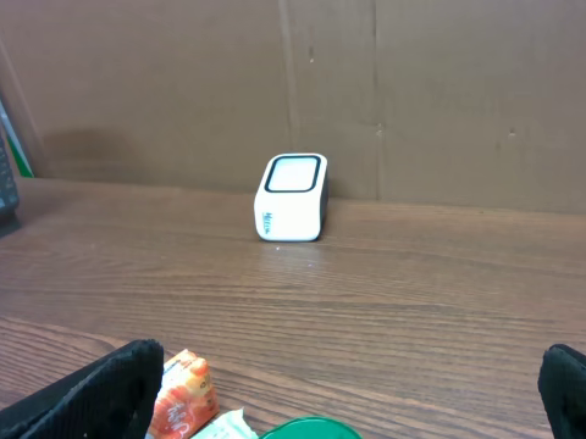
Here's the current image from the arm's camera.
**Distance, please: fingertips to the orange pack at (187, 403).**
9.0 in

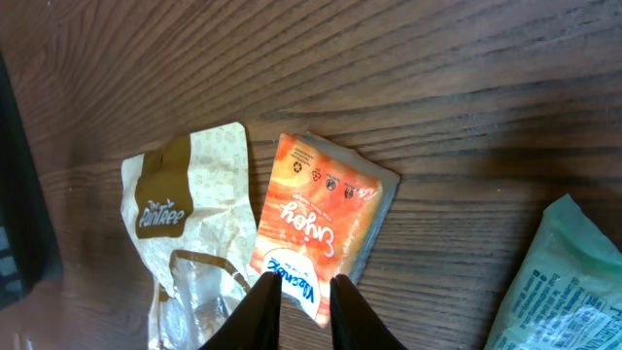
**Distance, please: fingertips to the beige pouch at (189, 220).**
4.7 in

